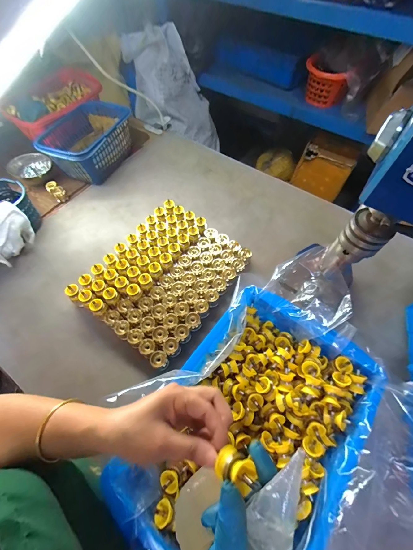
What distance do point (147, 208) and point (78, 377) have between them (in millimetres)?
435

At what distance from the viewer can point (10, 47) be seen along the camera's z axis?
443 mm

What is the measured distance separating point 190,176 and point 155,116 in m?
0.56

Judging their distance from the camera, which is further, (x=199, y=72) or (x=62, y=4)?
(x=199, y=72)

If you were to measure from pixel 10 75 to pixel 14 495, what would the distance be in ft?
2.38

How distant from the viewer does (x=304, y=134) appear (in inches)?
56.08

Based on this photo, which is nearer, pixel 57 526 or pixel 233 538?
pixel 233 538

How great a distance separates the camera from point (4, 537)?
6.65 inches

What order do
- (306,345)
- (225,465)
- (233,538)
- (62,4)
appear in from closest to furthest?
(233,538)
(225,465)
(306,345)
(62,4)

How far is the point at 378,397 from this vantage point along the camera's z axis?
0.33m

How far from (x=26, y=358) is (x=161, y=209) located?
1.357 feet

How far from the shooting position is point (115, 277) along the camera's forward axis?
0.50 meters

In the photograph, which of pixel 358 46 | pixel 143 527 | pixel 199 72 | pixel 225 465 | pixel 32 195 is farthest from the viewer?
pixel 199 72

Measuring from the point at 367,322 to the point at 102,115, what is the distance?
90.2 centimetres

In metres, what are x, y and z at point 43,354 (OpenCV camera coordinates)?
(-0.314, 0.154, 0.463)

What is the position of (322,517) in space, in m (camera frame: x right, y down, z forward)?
(0.129, 0.270, 0.267)

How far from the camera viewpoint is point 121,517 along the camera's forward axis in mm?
265

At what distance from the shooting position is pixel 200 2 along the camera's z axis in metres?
0.84

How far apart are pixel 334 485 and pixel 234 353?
7.51 inches

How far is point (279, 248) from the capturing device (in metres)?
0.59

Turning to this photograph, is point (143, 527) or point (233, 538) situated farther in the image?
point (143, 527)

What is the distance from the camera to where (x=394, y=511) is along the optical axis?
1.057 feet

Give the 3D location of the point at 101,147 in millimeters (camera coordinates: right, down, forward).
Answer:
(-269, -325, 613)
